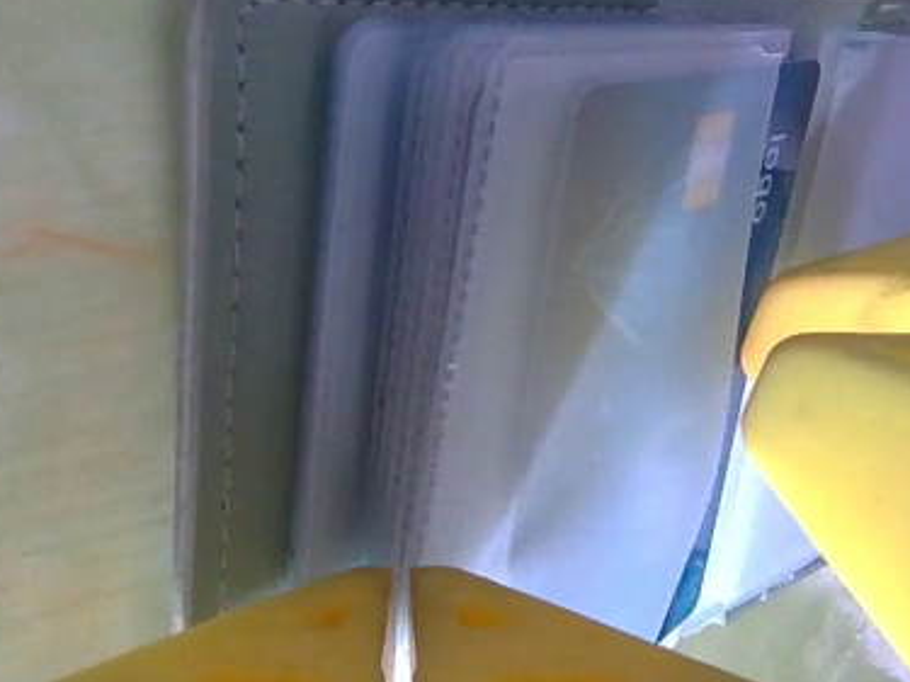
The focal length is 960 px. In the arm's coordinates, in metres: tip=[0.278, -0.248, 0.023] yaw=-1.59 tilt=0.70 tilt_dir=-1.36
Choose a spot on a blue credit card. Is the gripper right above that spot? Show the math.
Blue credit card: at (797, 76)
Where the gripper would land: (401, 554)
Gap right in the picture ≈ 0.067 m
Gap up in the picture ≈ 0.040 m
Picture right, in the arm's axes = (cos(yaw), sin(yaw)) = (cos(-1.59), sin(-1.59)) = (-0.019, -1.000)
Picture up, in the arm's axes = (-sin(yaw), cos(yaw)) = (1.000, -0.019)
Move = gap right × picture right + gap up × picture up = 0.067 × (-0.019, -1.000) + 0.040 × (1.000, -0.019) = (0.039, -0.068) m
Goal = tip + move = (0.278, -0.248) + (0.039, -0.068) = (0.317, -0.316) m
Length of the move = √(0.039² + (-0.068)²) = 0.078 m
Lined up (within 0.02 m)? 0.078 ≥ 0.02, so no
